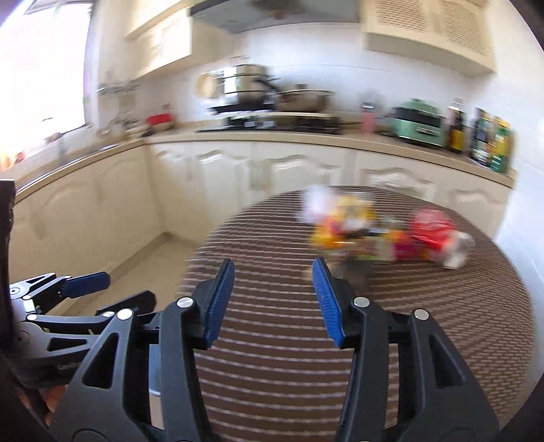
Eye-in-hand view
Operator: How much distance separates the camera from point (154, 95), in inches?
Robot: 61.7 in.
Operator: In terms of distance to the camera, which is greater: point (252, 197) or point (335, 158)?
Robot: Point (252, 197).
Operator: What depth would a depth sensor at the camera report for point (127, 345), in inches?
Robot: 1.8 in.
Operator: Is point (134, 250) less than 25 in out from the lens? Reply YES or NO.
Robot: NO.
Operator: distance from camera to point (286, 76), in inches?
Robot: 46.1 in.
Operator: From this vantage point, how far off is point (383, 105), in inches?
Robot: 40.0 in.
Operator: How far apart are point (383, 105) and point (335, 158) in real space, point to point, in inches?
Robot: 25.3 in.
